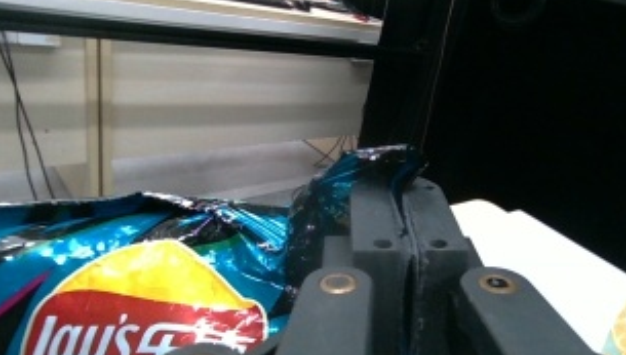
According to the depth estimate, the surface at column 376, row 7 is 1.95 m from the camera.
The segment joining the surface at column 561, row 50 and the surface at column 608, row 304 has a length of 1.02 m.
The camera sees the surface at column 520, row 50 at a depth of 1.36 m.
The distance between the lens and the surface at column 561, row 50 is 1.25 m.
